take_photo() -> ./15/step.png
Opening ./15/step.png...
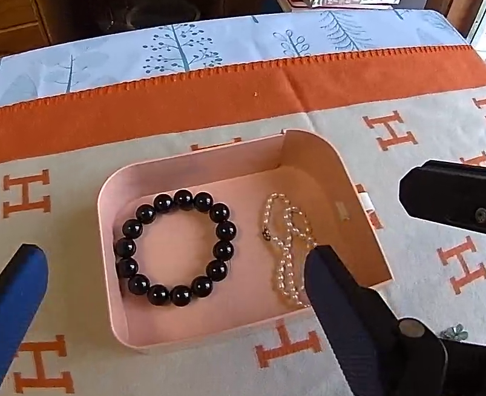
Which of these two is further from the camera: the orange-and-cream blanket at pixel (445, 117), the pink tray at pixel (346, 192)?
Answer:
the orange-and-cream blanket
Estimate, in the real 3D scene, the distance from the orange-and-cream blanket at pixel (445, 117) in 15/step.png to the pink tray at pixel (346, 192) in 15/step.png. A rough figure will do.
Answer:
8 inches
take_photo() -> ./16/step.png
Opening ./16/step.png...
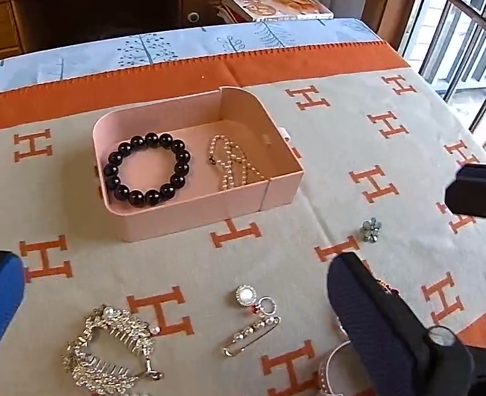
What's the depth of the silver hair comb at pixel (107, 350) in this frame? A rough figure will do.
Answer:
10 inches
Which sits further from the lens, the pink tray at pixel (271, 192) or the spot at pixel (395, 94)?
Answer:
the spot at pixel (395, 94)
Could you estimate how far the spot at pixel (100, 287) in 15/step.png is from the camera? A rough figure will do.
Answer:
10 inches
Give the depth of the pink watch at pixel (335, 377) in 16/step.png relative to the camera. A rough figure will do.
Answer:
11 inches
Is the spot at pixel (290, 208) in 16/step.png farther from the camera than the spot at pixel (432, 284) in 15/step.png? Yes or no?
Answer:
yes
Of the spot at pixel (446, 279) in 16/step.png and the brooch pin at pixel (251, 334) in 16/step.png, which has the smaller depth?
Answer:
the brooch pin at pixel (251, 334) in 16/step.png
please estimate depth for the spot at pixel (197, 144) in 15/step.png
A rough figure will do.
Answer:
13 inches
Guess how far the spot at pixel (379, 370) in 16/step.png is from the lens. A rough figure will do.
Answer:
3 inches
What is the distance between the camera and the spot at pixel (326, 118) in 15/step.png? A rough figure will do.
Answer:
14 inches
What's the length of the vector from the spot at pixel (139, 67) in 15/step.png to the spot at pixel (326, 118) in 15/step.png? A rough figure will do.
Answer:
8 inches
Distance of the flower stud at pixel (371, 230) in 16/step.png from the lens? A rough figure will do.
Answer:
14 inches
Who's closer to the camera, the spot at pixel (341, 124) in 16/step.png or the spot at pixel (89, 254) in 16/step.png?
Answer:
the spot at pixel (89, 254) in 16/step.png
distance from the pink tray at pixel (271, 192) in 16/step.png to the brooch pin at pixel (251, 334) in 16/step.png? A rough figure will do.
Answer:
5 inches
